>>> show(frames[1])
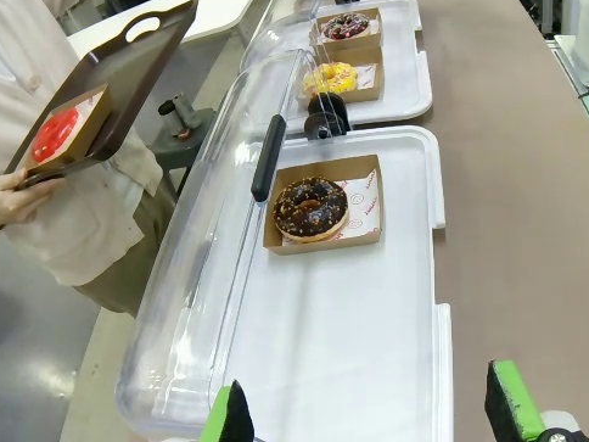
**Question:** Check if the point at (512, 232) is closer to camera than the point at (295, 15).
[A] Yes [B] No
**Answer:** A

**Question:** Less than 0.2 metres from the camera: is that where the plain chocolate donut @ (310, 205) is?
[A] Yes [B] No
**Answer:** B

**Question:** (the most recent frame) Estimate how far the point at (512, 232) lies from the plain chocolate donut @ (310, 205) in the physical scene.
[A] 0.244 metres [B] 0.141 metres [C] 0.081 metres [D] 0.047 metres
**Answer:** A

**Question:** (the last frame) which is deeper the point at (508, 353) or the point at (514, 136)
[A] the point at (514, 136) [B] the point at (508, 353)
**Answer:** A

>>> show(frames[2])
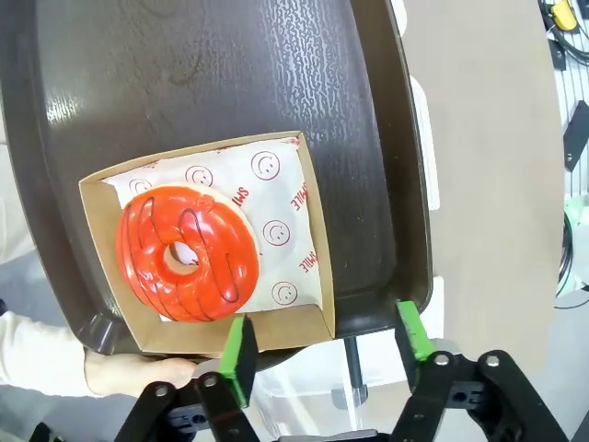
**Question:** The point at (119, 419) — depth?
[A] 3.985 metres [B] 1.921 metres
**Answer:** B

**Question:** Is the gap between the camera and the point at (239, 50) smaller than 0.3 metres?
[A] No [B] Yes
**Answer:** B

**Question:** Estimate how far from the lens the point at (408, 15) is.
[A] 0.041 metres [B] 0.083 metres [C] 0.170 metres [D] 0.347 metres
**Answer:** D

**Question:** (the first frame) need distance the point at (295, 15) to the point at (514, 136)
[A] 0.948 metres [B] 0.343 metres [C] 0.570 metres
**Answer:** B

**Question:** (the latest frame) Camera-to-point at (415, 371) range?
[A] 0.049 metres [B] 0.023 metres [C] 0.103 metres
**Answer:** C

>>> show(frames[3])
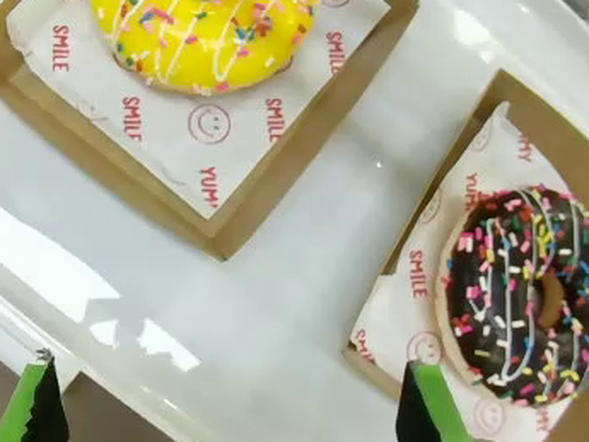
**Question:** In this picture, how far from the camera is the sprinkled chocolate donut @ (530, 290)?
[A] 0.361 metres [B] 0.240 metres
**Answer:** B

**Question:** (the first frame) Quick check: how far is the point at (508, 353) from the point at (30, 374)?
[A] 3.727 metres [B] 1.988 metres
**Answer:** B

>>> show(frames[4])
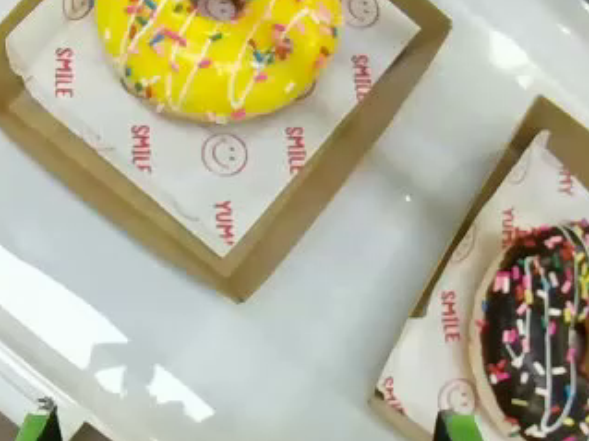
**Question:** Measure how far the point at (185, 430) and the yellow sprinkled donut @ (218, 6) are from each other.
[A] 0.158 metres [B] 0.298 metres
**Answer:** A

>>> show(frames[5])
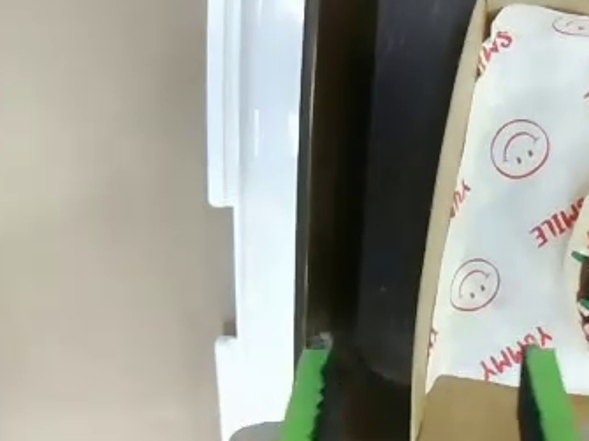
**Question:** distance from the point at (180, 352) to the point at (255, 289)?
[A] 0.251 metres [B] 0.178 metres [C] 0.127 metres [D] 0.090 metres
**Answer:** D

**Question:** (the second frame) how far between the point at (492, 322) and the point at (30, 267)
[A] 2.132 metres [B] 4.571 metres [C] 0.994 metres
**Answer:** A

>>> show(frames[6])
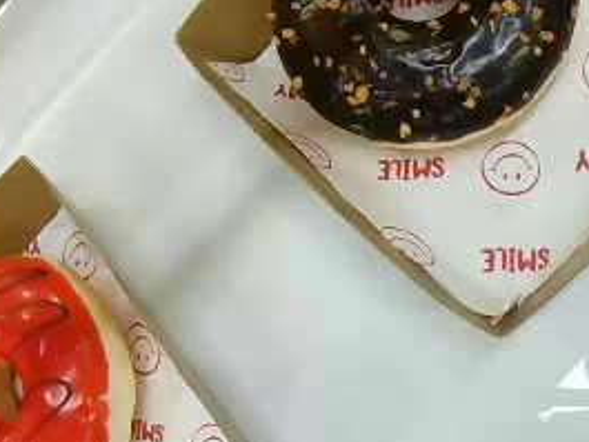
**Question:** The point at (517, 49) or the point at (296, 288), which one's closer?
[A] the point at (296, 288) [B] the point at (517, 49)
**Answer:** B

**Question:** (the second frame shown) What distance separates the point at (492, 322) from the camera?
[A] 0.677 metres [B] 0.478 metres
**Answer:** B

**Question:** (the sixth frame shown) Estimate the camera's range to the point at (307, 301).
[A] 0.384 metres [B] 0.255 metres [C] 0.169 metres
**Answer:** B

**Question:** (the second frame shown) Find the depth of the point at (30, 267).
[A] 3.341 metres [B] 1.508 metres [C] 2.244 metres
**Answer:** B

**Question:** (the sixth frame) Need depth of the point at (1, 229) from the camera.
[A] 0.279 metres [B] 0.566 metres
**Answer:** A

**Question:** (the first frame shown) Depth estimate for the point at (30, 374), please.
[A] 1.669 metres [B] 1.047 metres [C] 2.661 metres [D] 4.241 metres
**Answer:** A

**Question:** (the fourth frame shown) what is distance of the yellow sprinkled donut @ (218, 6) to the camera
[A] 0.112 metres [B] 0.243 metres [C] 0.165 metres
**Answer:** B

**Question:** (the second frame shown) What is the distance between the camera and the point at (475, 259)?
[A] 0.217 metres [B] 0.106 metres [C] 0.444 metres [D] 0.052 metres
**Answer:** C

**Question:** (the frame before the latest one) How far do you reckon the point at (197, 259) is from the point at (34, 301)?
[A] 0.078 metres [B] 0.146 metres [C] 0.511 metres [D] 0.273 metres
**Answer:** B

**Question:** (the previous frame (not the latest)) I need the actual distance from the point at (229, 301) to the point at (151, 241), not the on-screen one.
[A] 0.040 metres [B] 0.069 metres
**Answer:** B

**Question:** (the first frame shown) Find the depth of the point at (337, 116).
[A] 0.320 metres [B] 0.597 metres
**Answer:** B

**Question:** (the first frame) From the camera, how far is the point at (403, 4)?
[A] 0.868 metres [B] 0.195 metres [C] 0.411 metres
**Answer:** A

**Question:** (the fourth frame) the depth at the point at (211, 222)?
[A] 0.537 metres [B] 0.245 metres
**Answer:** B

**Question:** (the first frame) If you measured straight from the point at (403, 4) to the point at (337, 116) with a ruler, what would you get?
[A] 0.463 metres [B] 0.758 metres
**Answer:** A

